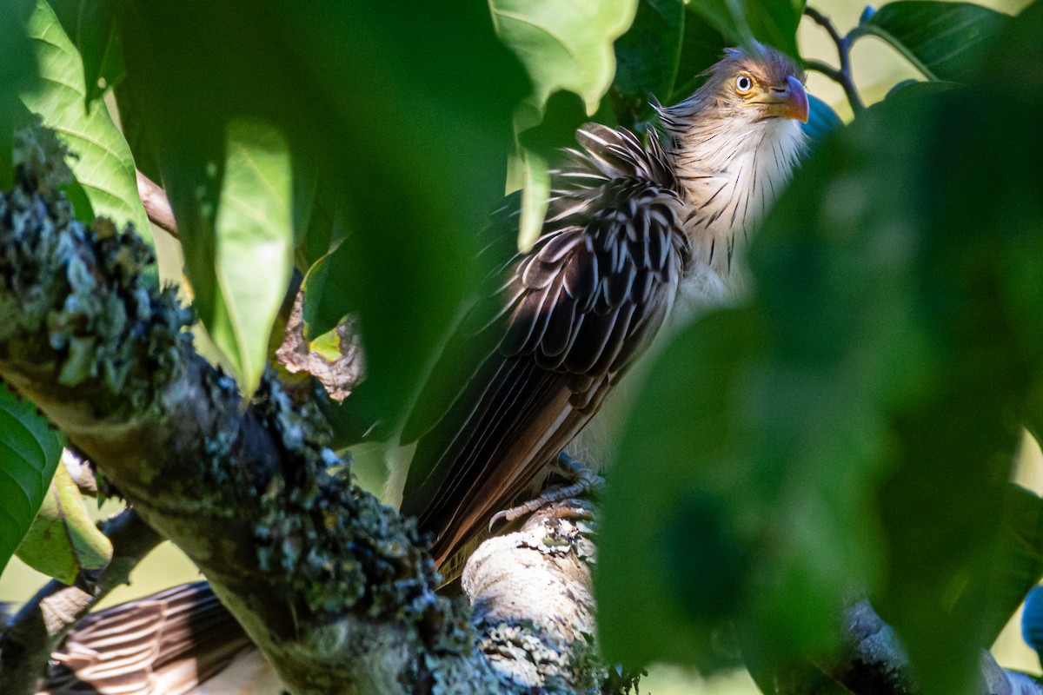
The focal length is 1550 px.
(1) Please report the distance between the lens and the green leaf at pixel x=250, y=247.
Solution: 54.6 centimetres.
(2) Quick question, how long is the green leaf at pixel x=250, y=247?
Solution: 9.5 centimetres.
